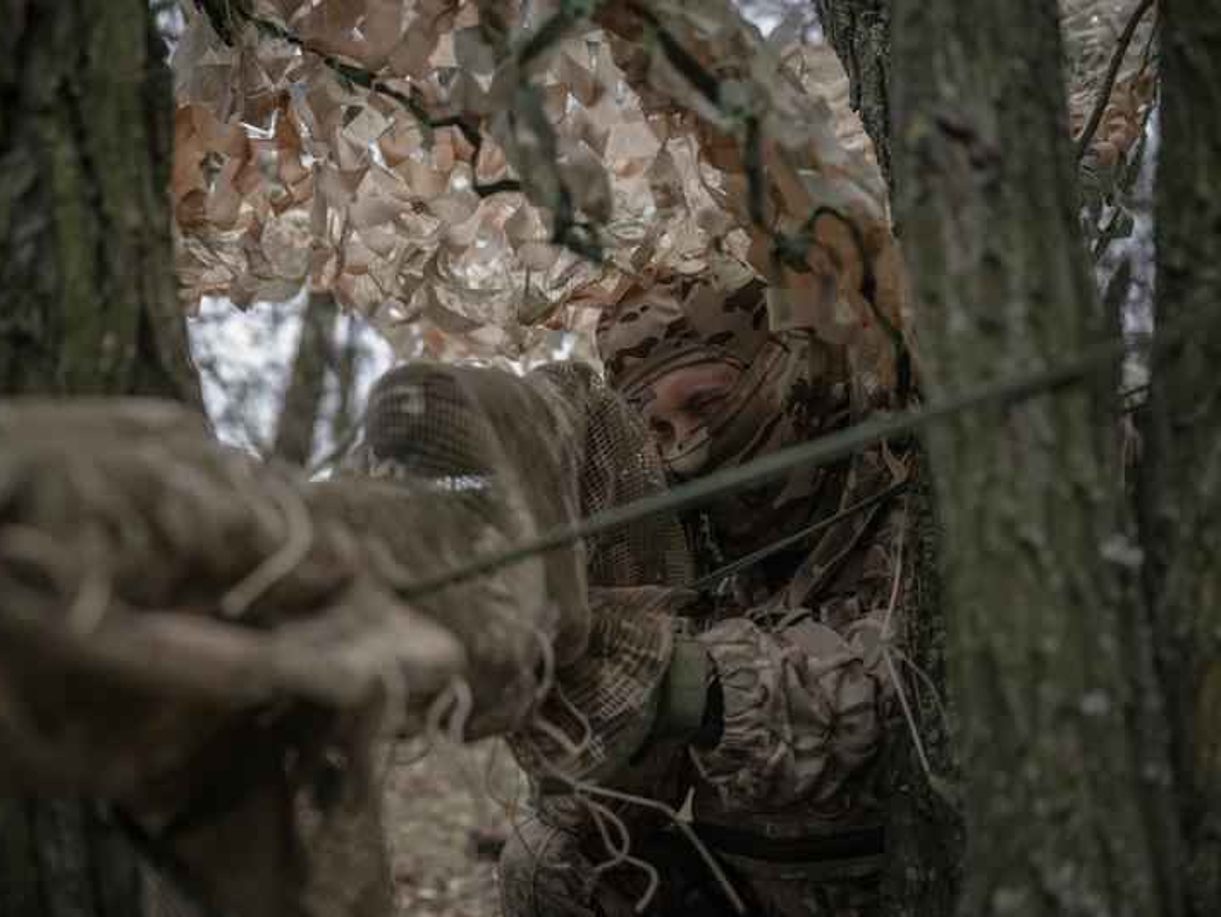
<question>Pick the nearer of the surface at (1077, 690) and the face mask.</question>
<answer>the surface at (1077, 690)</answer>
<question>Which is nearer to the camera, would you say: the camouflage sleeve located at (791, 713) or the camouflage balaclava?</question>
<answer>the camouflage sleeve</answer>
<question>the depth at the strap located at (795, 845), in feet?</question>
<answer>~6.4 ft</answer>
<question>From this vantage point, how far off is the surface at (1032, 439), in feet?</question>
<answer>~4.5 ft</answer>
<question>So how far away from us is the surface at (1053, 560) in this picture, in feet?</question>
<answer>~4.4 ft</answer>
